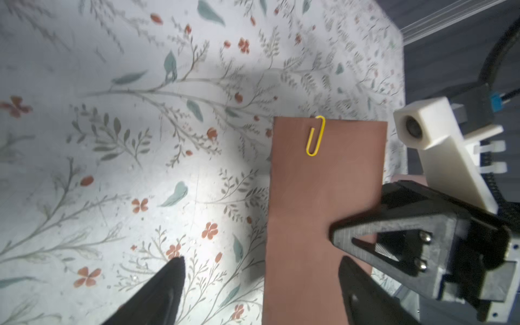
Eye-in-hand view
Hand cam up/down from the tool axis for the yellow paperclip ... up
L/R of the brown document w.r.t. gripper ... right
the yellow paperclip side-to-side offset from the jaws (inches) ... 2 to the right
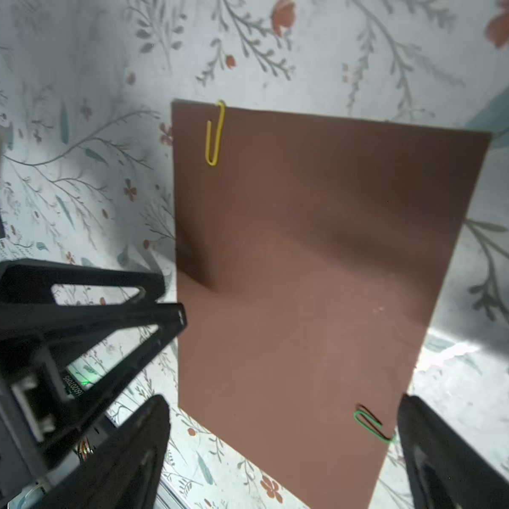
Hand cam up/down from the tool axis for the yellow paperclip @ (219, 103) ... up
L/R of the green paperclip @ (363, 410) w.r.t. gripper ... right
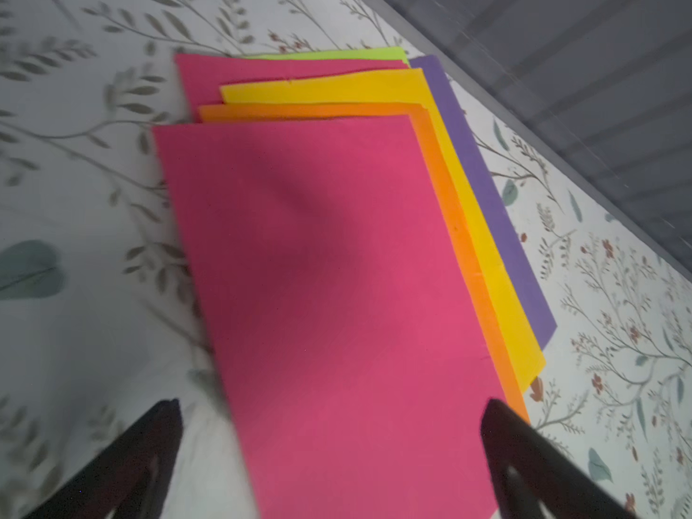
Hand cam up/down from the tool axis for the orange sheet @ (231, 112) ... up
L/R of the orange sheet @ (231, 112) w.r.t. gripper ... left
